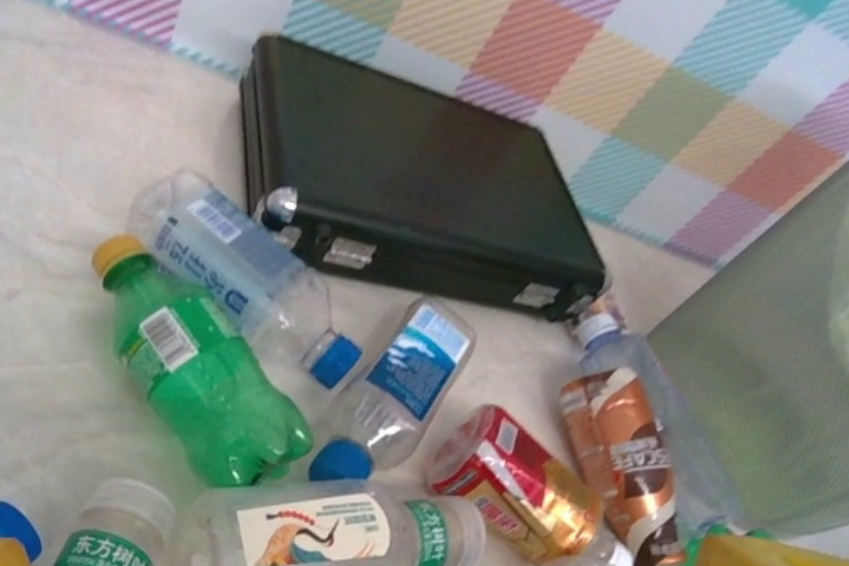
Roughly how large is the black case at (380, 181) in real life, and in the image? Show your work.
True size ≈ 30.4 cm
Edges: (245, 133), (601, 261)
Apparent size = √((601 − 245)² + (261 − 133)²) = 378 px
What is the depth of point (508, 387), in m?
0.51
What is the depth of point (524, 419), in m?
0.49
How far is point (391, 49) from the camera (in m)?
0.60
